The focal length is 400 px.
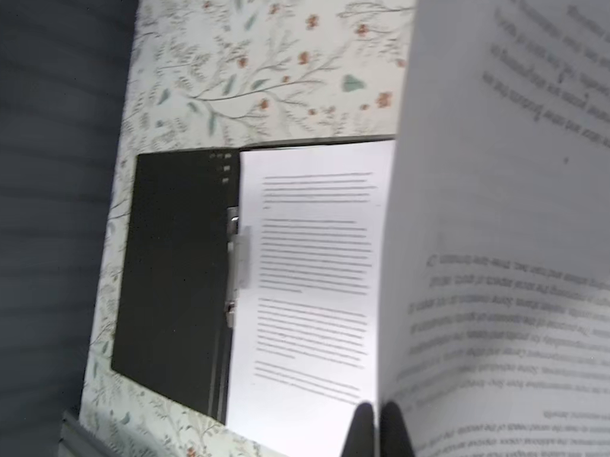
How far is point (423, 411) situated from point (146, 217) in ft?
1.95

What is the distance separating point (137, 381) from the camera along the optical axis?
0.63m

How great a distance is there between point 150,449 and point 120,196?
0.35 metres

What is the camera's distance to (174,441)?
571 mm

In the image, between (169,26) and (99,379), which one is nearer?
(169,26)

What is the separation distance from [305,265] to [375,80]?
0.637ft

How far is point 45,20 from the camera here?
2.208 ft

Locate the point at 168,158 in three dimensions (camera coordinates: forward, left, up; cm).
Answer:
(61.8, 18.9, 9.7)

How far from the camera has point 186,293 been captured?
0.57 m

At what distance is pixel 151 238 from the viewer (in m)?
0.63

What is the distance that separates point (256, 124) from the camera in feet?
1.66

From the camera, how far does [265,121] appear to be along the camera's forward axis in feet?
1.62

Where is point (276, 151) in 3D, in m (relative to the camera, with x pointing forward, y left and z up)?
(0.464, 0.030, 0.083)

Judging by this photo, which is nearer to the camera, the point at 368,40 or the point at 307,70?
the point at 368,40

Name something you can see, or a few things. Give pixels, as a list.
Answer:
- lifted sheet (601,159)

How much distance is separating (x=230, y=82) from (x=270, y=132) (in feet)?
0.35

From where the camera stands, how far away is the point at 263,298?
1.533ft

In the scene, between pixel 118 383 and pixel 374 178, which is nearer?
pixel 374 178
